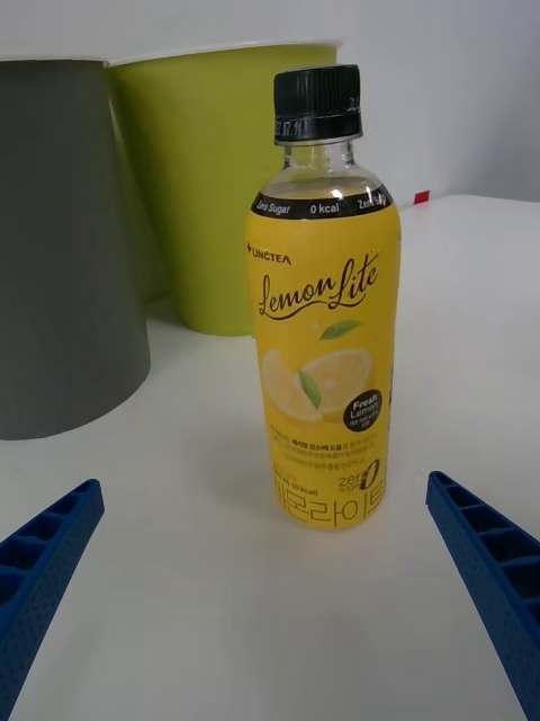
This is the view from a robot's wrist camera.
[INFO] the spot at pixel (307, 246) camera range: 0.154 m
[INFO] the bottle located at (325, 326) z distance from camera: 0.168 m
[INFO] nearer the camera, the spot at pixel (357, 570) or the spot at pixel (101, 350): The spot at pixel (357, 570)
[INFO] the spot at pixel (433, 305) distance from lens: 0.445 m
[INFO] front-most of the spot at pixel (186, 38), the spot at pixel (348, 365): The spot at pixel (348, 365)
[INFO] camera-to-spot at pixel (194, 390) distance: 0.357 m
